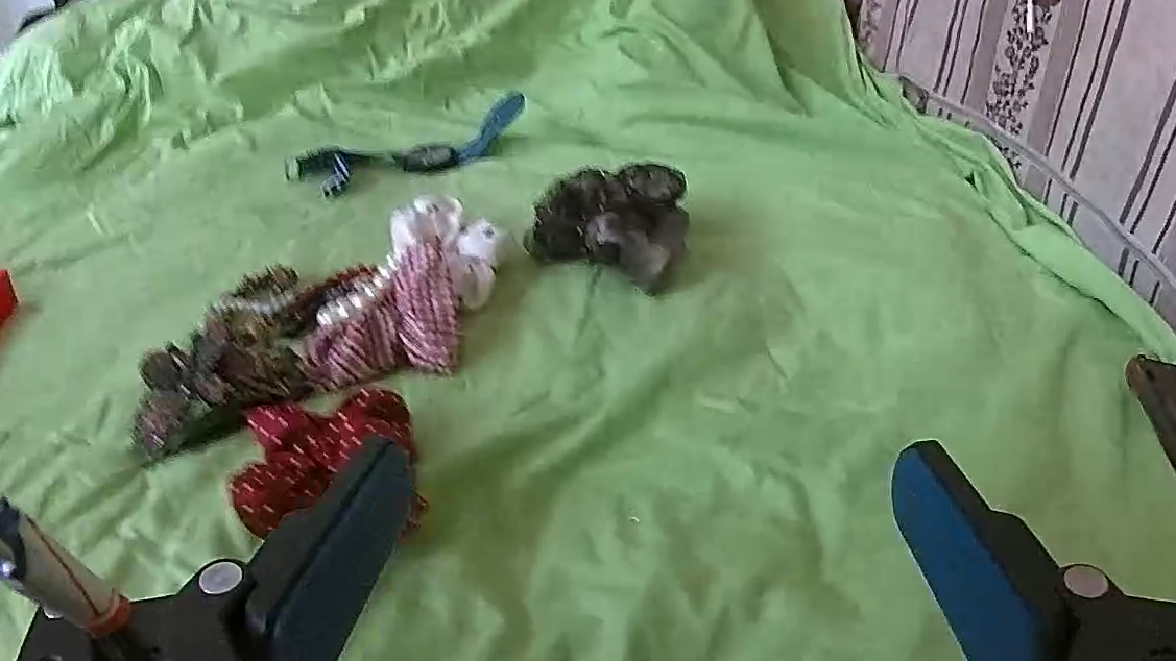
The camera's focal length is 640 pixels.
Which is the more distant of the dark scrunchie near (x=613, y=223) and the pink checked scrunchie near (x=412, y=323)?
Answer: I think the dark scrunchie.
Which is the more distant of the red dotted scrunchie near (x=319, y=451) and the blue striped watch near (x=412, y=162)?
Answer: I think the blue striped watch.
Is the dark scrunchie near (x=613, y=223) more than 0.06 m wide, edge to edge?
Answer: yes
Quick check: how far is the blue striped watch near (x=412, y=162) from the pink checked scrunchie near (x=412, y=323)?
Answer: ~25.0 cm
